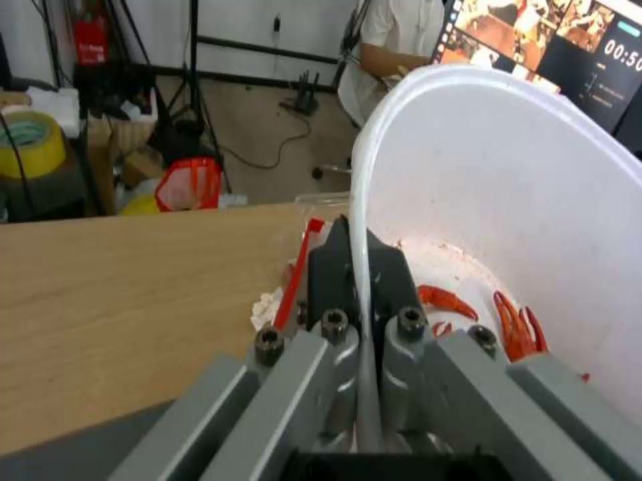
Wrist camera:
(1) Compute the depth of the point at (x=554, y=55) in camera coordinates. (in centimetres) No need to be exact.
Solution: 101 centimetres
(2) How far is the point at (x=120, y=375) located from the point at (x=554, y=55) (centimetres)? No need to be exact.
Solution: 129 centimetres
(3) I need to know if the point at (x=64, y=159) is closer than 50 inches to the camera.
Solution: yes
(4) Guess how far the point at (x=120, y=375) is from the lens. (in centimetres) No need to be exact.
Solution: 39 centimetres
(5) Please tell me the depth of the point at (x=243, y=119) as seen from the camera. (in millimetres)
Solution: 2457 millimetres
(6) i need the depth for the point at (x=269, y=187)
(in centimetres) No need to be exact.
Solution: 207 centimetres
